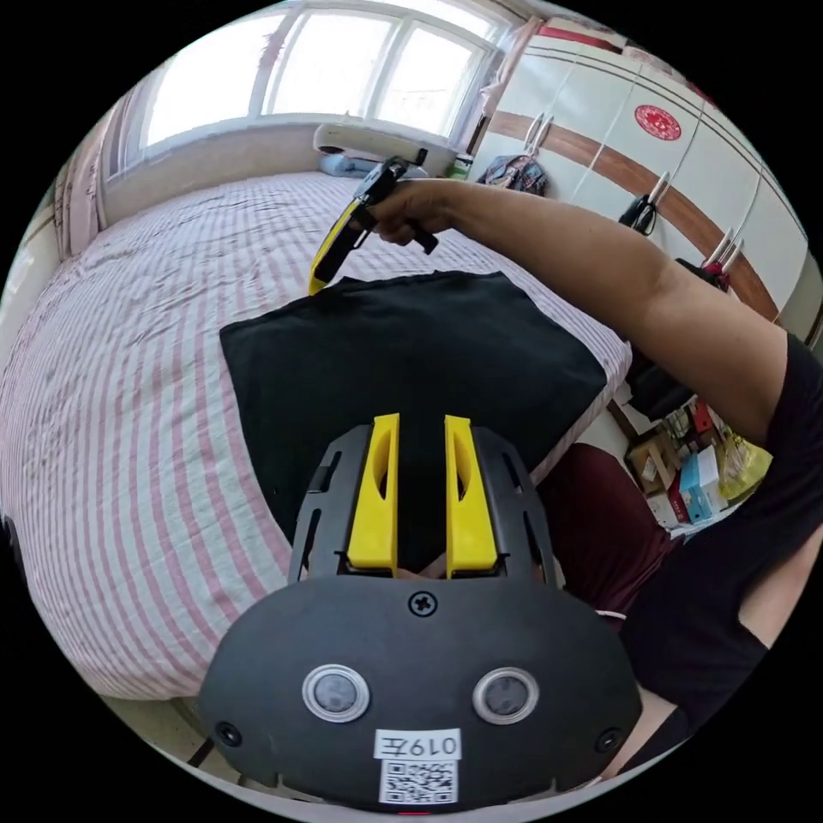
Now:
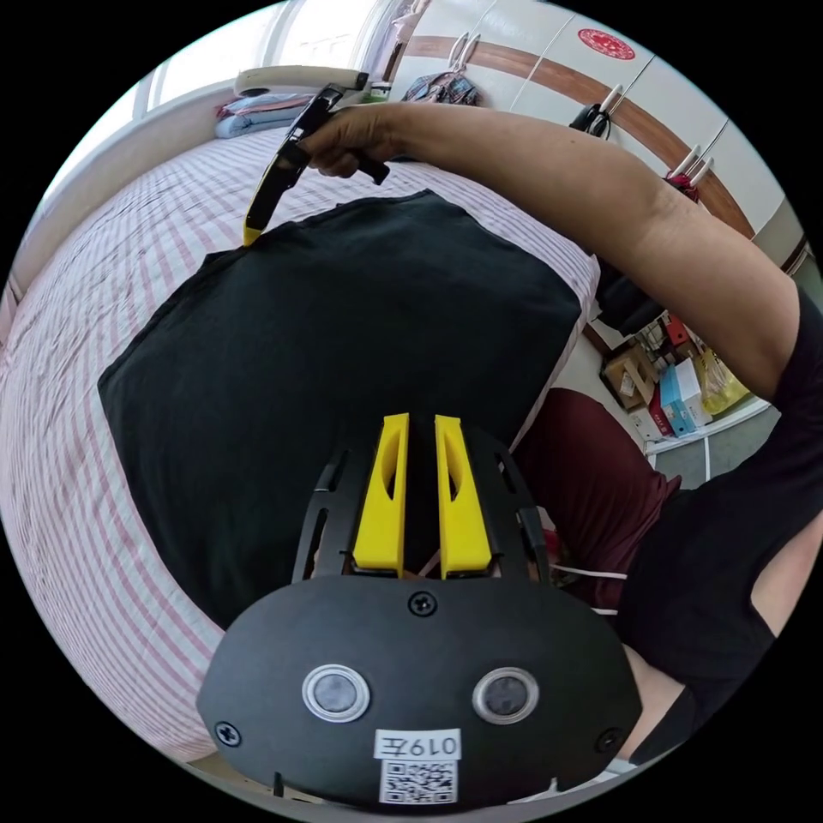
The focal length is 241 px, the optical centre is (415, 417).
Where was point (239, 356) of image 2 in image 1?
[364, 354]
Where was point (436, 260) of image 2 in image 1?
[502, 328]
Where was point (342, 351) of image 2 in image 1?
[436, 372]
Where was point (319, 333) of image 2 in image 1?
[422, 357]
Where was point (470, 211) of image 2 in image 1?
[529, 294]
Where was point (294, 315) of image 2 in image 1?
[405, 341]
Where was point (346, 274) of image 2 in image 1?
[441, 324]
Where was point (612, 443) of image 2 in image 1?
[620, 490]
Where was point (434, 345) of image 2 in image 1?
[496, 384]
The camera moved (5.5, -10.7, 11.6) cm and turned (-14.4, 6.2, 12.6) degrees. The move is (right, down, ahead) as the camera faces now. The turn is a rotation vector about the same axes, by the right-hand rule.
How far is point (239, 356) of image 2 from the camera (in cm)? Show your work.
In image 1: (364, 354)
Lens distortion: too large to triangulate
Estimated depth ≈ 25.5 cm
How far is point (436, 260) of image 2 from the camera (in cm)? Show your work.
In image 1: (502, 328)
Lens distortion: too large to triangulate
Estimated depth ≈ 40.7 cm
